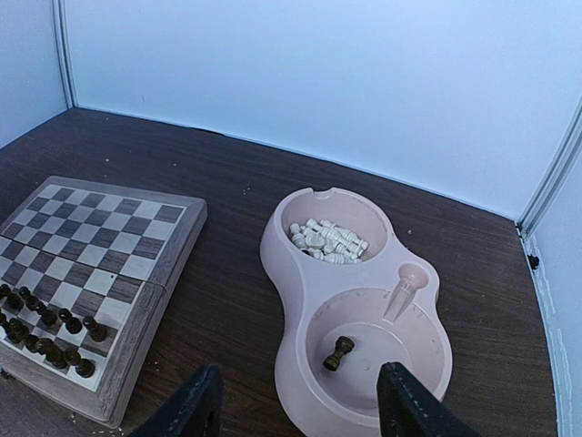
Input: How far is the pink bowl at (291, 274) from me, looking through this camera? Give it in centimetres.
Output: 29.5 centimetres
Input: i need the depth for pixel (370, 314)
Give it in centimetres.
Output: 28.5 centimetres
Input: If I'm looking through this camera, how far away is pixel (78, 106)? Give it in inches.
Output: 28.2 inches
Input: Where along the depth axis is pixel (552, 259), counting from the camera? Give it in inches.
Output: 16.1 inches
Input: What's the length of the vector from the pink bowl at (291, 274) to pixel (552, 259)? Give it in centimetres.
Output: 47.1 centimetres
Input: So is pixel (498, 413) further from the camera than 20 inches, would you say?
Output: no
